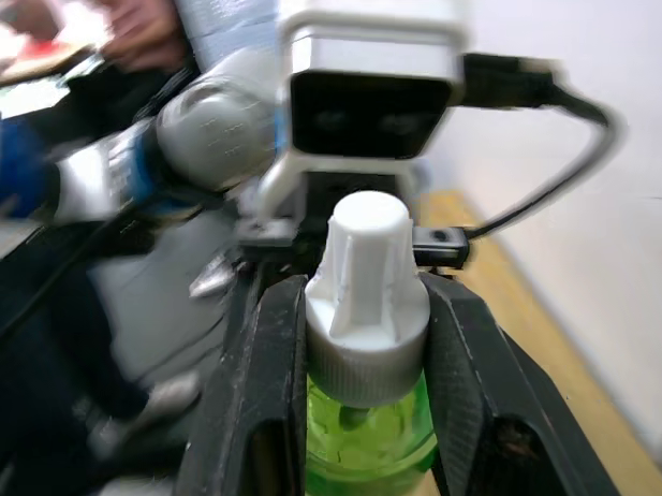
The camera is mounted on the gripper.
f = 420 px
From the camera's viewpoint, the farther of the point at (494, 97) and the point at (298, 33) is the point at (494, 97).
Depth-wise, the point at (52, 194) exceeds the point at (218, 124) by 5.4 centimetres.
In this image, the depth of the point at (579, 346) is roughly 42.7 centimetres.
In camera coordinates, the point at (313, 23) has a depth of 9.3 centimetres.
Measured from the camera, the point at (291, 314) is 7.7 centimetres away.
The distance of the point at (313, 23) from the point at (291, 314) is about 6.5 centimetres.
